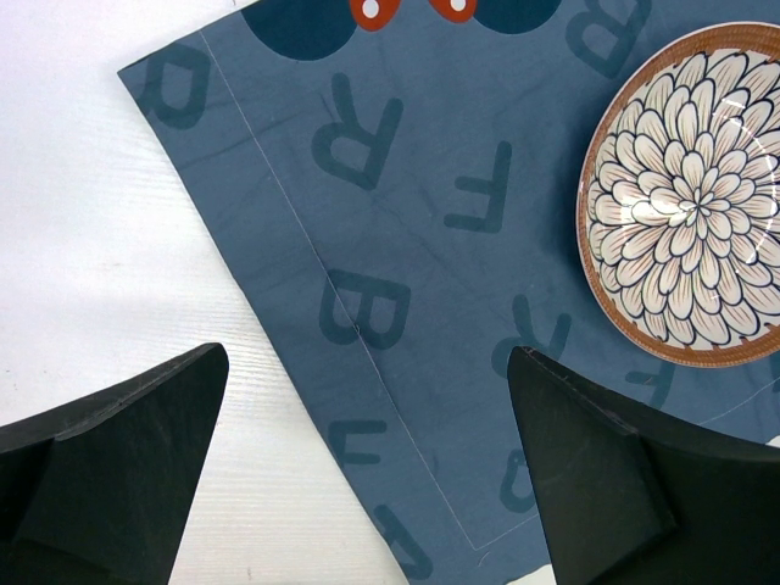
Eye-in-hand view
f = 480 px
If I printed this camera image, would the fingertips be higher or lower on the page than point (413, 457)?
higher
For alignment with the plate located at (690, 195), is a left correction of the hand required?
nope
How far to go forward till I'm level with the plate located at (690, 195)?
approximately 6.6 in
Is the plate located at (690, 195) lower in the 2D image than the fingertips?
nope
